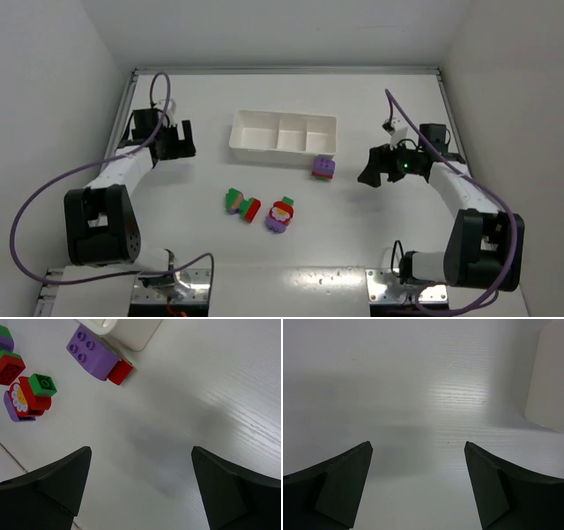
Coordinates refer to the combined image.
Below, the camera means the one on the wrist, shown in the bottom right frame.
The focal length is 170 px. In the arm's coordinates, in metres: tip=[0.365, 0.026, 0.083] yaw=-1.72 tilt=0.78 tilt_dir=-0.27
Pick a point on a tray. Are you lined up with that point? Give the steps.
Tray: pixel (548, 380)
Spot straight below the gripper: (413, 432)
Gap right in the image ≈ 0.160 m
Gap up in the image ≈ 0.064 m
Image right, in the arm's axes = (cos(yaw), sin(yaw)) = (cos(-1.72), sin(-1.72)) = (-0.149, -0.989)
Image up, in the arm's axes = (-sin(yaw), cos(yaw)) = (0.989, -0.149)
Move = gap right × image right + gap up × image up = 0.160 × (-0.149, -0.989) + 0.064 × (0.989, -0.149) = (0.039, -0.168) m
New position = tip + move = (0.365, 0.026) + (0.039, -0.168) = (0.404, -0.142) m
Distance to move = √(0.039² + (-0.168)²) = 0.172 m
Lined up (within 0.02 m)? 0.172 ≥ 0.02, so no
